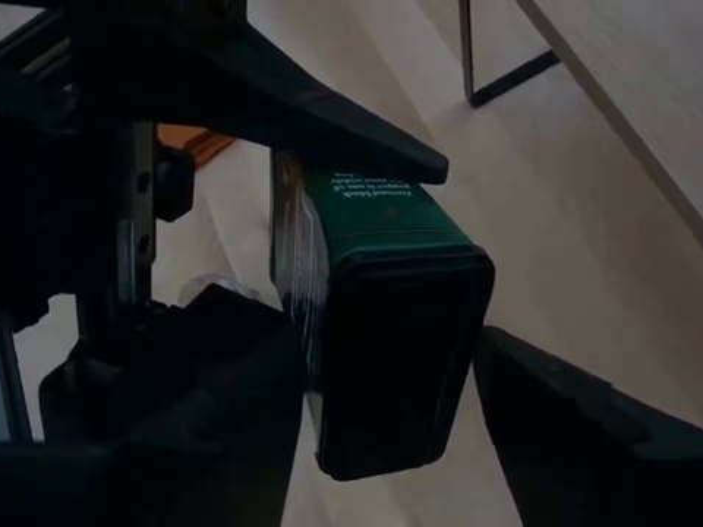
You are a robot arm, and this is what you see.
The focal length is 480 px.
- Tell me how far into the scene pixel [514, 88] sits, measured from the camera. Use cm.
- about 32.5 centimeters
- Depth comparison between pixel [249, 369] and pixel [631, 296]: which is farther?
- pixel [631, 296]
- Hey, which is nearer the camera, pixel [678, 87] or pixel [418, 110]?
- pixel [678, 87]
